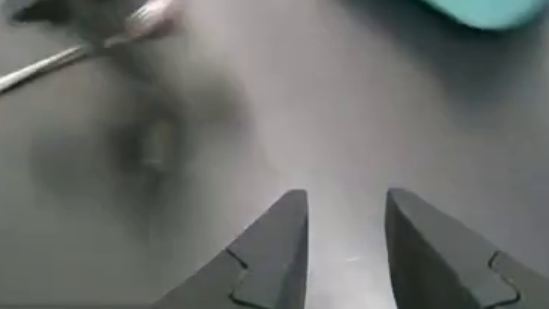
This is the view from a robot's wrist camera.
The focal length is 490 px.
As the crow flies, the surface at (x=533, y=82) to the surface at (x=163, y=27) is 0.28m.
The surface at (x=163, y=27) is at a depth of 0.38m.
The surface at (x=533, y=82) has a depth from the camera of 0.32m.
